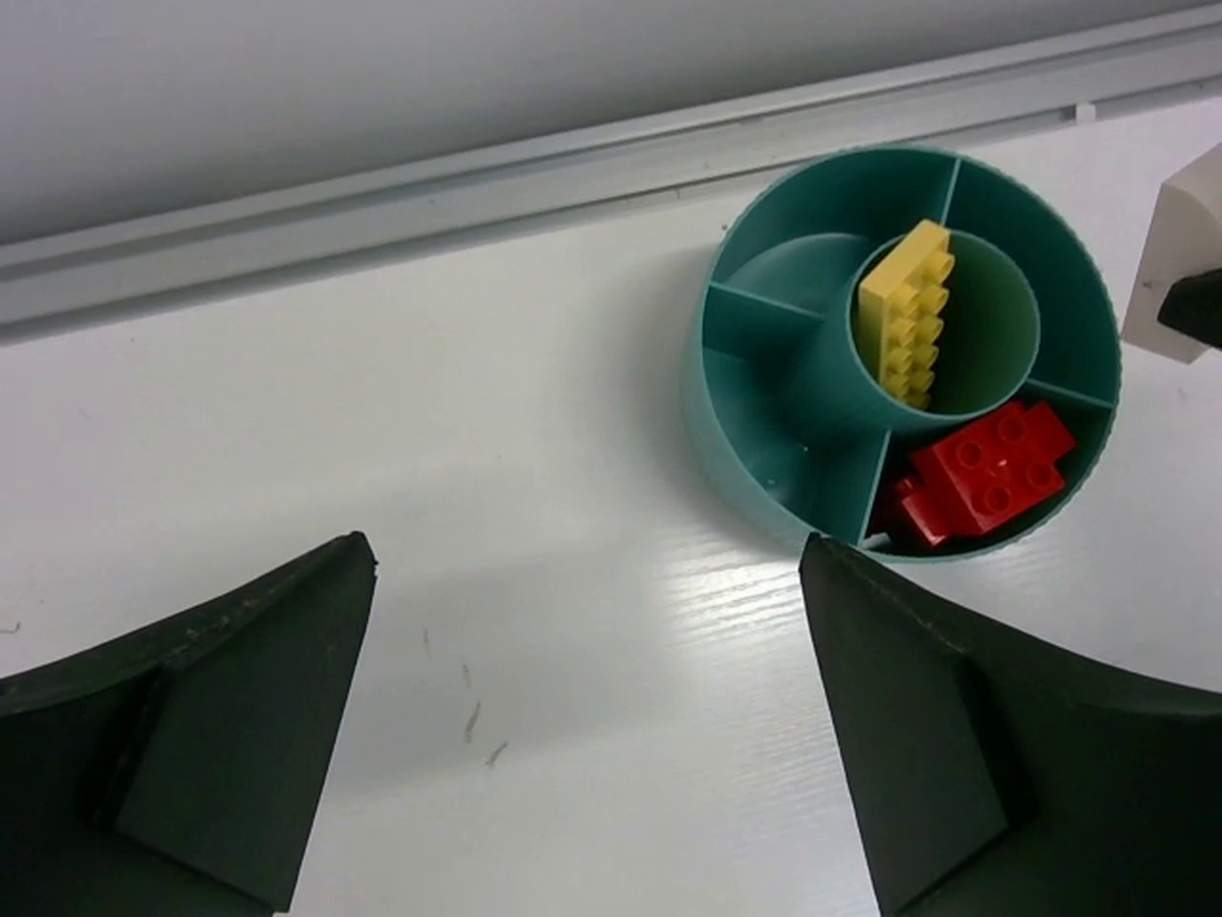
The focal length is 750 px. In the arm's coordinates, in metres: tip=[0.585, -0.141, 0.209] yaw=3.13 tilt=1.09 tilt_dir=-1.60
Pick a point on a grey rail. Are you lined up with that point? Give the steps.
Grey rail: pixel (480, 182)
Where the gripper would land if it went straight down: (593, 592)
Error right in the image: about -0.055 m
Error up in the image: about 0.205 m
Image right, in the arm's axes = (cos(yaw), sin(yaw)) = (cos(3.13), sin(3.13)) = (-1.000, 0.012)
Image up, in the arm's axes = (-sin(yaw), cos(yaw)) = (-0.012, -1.000)
Move = error right * image right + error up * image up = -0.055 * (-1.000, 0.012) + 0.205 * (-0.012, -1.000) = (0.053, -0.206) m
New position = tip + move = (0.585, -0.141) + (0.053, -0.206) = (0.638, -0.347) m
Length of the move = sqrt(0.053^2 + (-0.206)^2) = 0.213 m
Lined up (within 0.02 m)? 0.213 >= 0.02, so no
